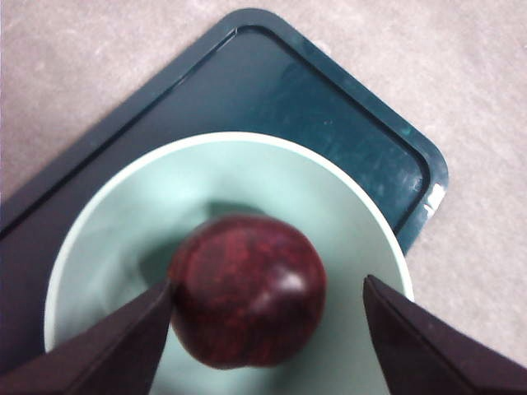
Operator: How far into the scene is the plum, counting from the camera?
Robot: Its depth is about 119 millimetres.
Operator: How far left or right of the fingertips is the plum?
Robot: Maybe 8 millimetres to the left.
